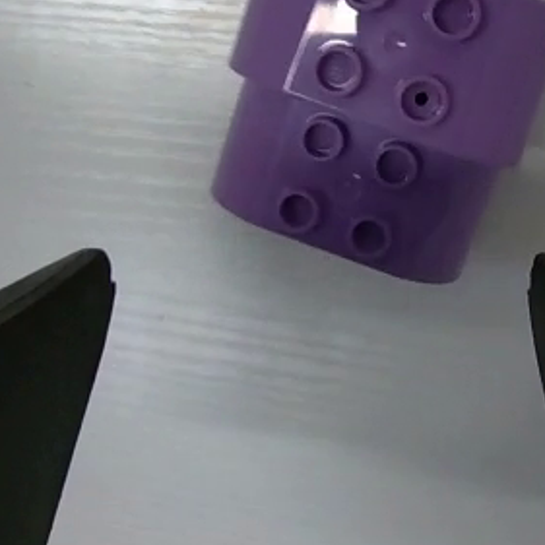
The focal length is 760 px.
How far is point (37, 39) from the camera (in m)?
0.188
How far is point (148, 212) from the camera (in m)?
0.193
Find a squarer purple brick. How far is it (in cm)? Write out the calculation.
Location: (396, 70)
Edges: (233, 56), (519, 154)
Apparent size = sqrt((519 - 233)**2 + (154 - 56)**2) = 302 px
Physical size ~ 5.9 cm
Depth = focal length * physical size / apparent size = 760 * 5.9 / 302 = 14.8 cm
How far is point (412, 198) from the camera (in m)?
0.151
